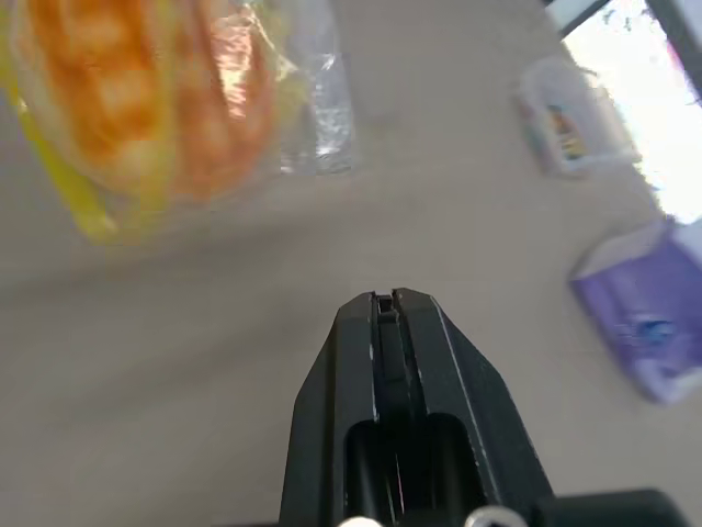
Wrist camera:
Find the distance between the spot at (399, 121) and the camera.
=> approx. 27.6 cm
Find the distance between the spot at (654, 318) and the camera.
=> approx. 28.7 cm
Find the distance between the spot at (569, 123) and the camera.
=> approx. 38.6 cm
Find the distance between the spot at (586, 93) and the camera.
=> approx. 39.2 cm
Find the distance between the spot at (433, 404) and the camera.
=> approx. 6.1 cm
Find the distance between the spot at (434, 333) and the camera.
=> approx. 7.4 cm
